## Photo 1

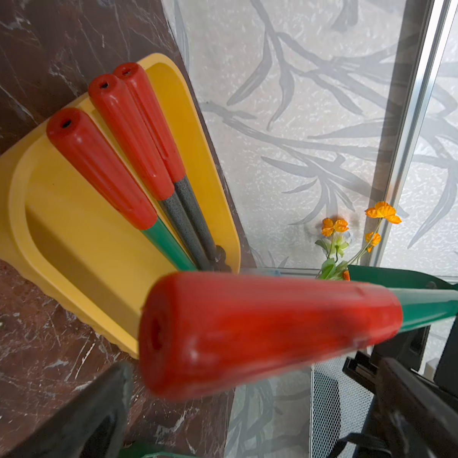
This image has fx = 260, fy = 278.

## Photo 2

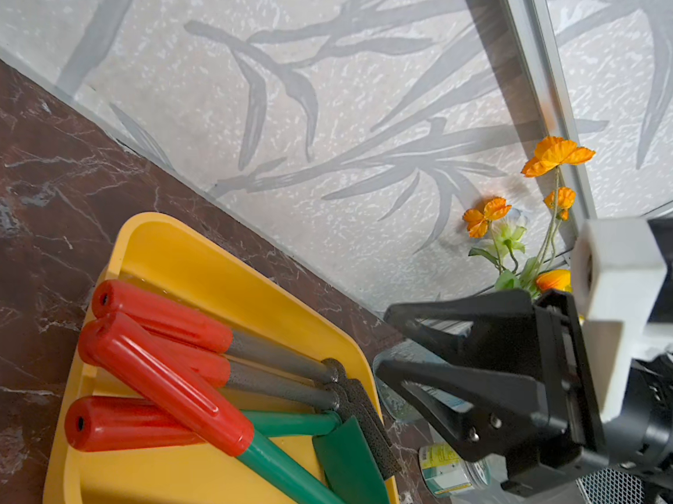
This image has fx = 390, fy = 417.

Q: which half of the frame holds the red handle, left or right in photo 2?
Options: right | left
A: left
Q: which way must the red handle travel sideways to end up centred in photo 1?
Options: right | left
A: right
